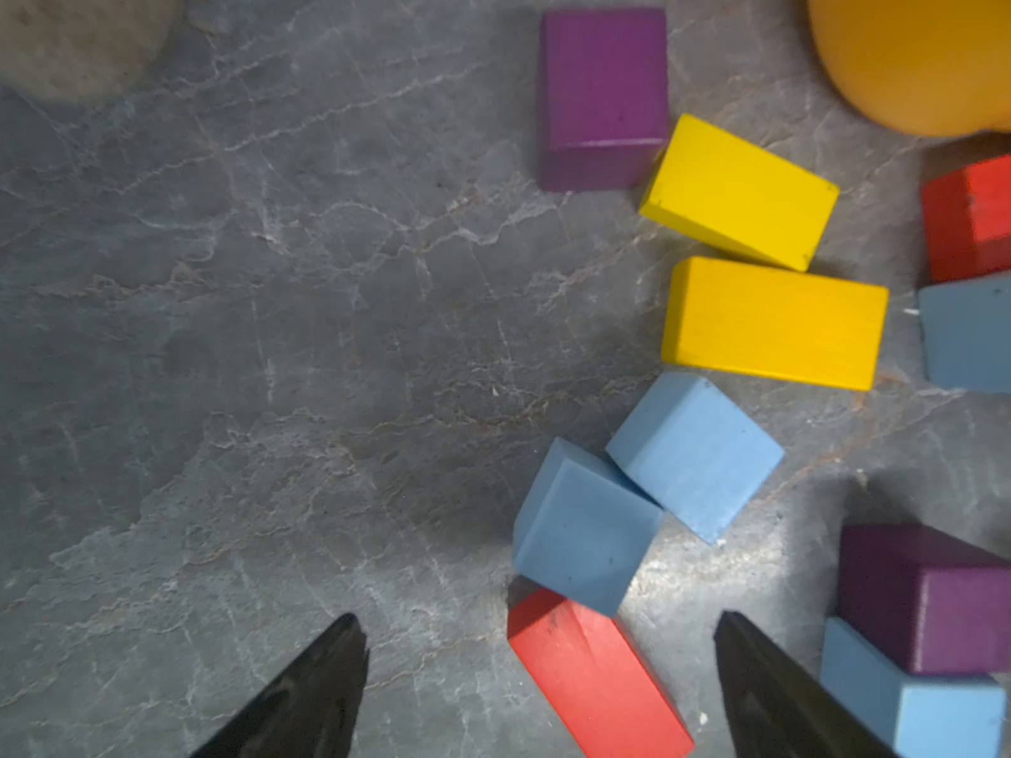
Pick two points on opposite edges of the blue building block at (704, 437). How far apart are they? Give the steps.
Actual size ≈ 3.0 cm
Opposite edges: (654, 499), (733, 403)
Size in the image = √((733 − 654)² + (499 − 403)²) = 124 px
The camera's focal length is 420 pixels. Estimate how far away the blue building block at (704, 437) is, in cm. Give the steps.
Depth = focal length × actual size / size in the image = 420 × 3.0 / 124 = 10.2 cm
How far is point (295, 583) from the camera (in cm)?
13.4
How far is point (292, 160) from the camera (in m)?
0.12
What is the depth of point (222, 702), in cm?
13.6
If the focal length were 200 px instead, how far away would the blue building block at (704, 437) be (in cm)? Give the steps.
Depth = focal length × actual size / size in the image = 200 × 3.0 / 124 = 4.8 cm
